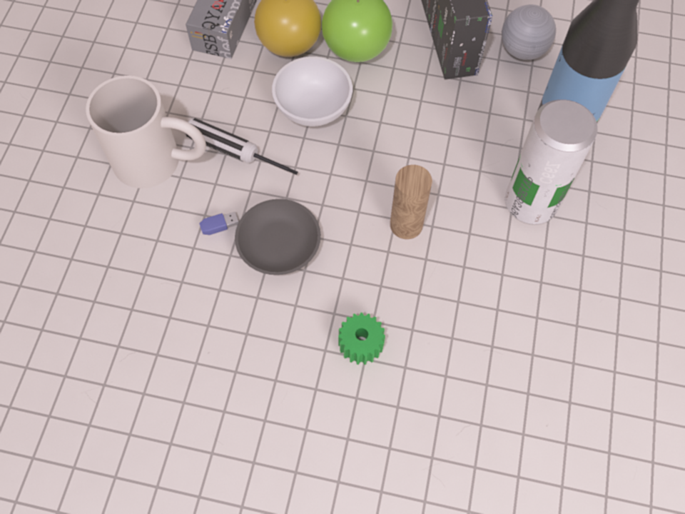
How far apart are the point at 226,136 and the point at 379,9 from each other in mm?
205

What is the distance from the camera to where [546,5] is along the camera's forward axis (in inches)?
34.45

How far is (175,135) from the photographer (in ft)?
2.605

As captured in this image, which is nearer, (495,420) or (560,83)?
(495,420)

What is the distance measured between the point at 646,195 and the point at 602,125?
9.1 cm

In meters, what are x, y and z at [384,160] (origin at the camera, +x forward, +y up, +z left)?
(0.782, 0.098, -0.043)

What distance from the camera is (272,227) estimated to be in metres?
0.743

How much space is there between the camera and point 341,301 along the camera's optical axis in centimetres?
71.4

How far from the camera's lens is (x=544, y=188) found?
0.687m

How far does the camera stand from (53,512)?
630 mm

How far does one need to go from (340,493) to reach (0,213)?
0.426m

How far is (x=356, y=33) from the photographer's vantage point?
2.567 ft

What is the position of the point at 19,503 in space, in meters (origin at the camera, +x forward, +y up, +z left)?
(0.633, -0.203, 0.266)

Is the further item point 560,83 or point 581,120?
point 560,83

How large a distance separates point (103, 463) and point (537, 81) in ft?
1.894

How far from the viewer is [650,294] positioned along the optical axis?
2.357 feet

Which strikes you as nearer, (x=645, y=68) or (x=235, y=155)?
(x=235, y=155)
